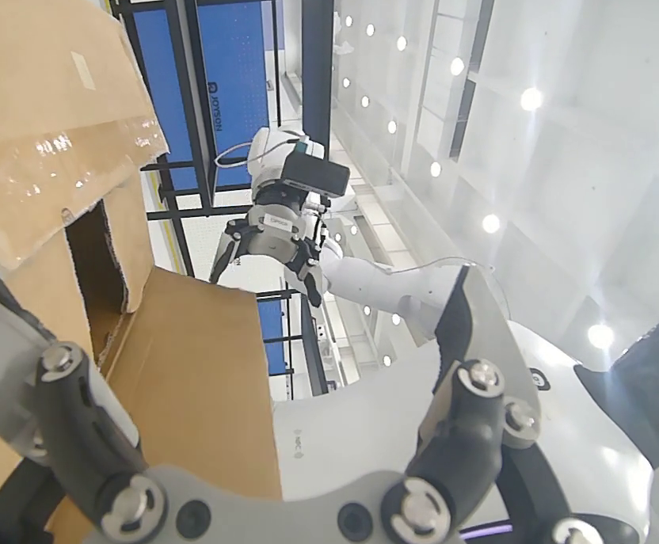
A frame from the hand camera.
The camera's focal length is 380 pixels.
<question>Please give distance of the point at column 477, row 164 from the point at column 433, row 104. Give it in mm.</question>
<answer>Around 1331 mm.</answer>
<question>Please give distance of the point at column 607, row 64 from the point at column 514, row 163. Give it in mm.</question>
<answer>Around 1525 mm.</answer>
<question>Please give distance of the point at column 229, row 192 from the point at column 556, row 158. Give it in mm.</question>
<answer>Around 4227 mm.</answer>
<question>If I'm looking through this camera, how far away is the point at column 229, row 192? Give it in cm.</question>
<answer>Its depth is about 340.3 cm.</answer>
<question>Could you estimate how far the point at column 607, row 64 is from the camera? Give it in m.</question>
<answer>That's 4.377 m.</answer>
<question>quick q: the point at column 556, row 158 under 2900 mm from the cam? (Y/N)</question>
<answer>N.</answer>
